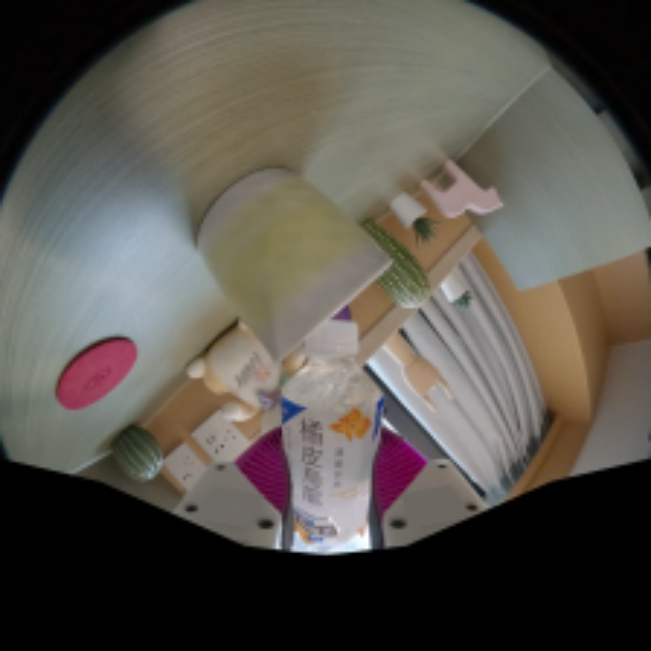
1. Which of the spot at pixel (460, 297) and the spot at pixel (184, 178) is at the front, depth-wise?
spot at pixel (184, 178)
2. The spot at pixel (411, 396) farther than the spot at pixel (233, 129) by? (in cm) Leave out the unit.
79.5
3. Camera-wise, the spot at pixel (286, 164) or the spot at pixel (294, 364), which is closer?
spot at pixel (286, 164)
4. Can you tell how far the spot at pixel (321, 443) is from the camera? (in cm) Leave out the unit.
10.3
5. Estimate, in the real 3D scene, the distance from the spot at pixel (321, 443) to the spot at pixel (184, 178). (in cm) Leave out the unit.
12.9
